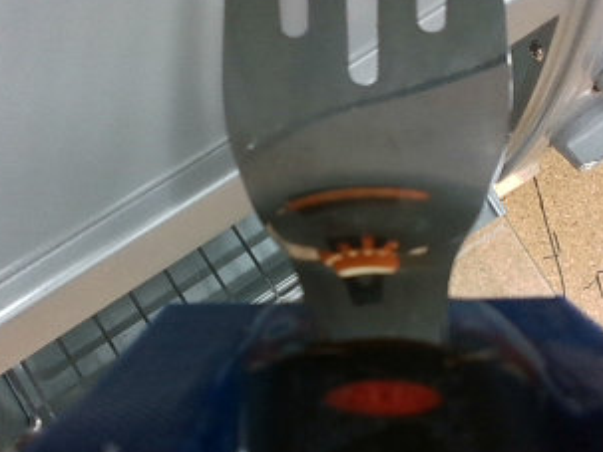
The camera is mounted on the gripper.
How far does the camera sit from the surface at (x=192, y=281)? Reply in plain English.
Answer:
The scene depth at the surface at (x=192, y=281) is 12.7 inches.
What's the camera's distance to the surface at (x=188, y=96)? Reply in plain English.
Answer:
In camera coordinates, the surface at (x=188, y=96) has a depth of 6.7 inches.
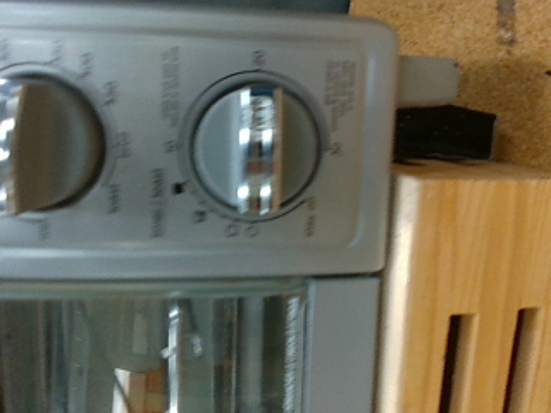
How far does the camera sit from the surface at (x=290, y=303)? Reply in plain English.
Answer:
The scene depth at the surface at (x=290, y=303) is 6.8 inches.
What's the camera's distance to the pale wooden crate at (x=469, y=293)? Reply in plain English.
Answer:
In camera coordinates, the pale wooden crate at (x=469, y=293) has a depth of 6.7 inches.
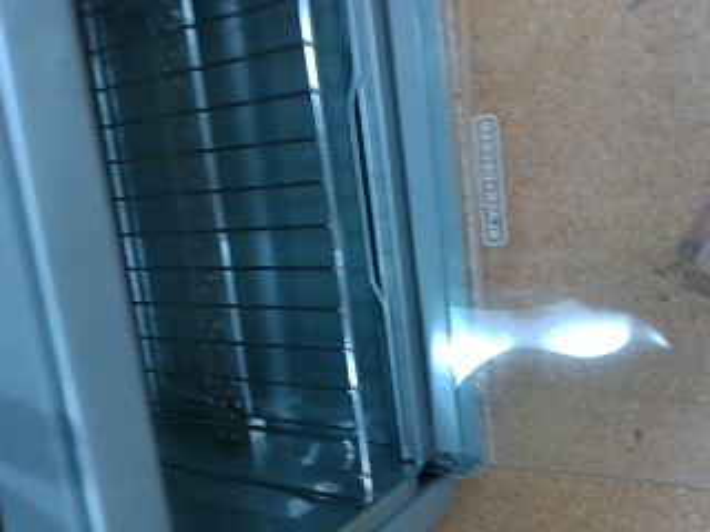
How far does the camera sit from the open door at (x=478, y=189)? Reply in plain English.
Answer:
The scene depth at the open door at (x=478, y=189) is 14.7 inches.
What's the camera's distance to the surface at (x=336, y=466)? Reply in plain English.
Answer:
In camera coordinates, the surface at (x=336, y=466) has a depth of 13.3 inches.
